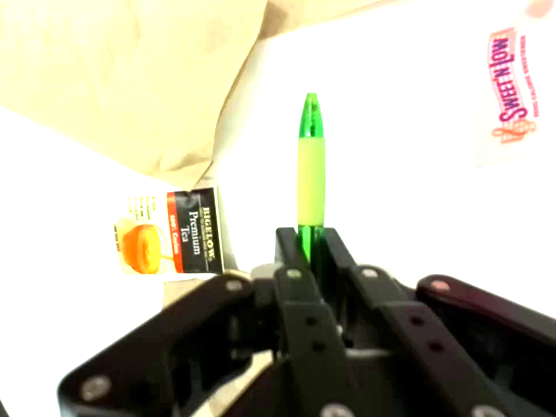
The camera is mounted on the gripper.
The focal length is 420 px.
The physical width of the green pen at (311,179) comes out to 11 mm.
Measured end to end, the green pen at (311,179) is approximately 62 mm.
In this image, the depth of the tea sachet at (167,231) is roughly 229 mm.
